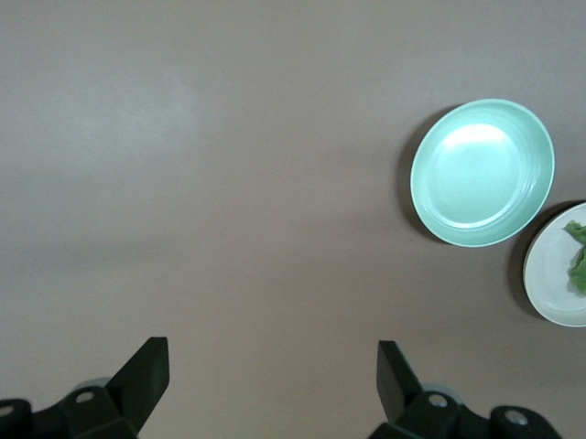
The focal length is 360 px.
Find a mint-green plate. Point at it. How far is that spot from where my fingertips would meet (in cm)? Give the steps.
Where the fingertips would meet: at (273, 357), depth ~ 16.4 cm
Mint-green plate: at (485, 162), depth ~ 49.0 cm
Forward = object depth - fingertip depth = 49.0 - 16.4 = 32.6 cm
Right of the fingertips ~ 27.4 cm
Down from the fingertips ~ -14.7 cm
Total distance = sqrt(forward**2 + right**2 + down**2) = sqrt(32.6**2 + 27.4**2 + (-14.7)**2) = 45.1 cm
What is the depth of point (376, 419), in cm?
59.3
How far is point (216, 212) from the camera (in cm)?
49.4
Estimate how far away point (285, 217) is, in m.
0.501
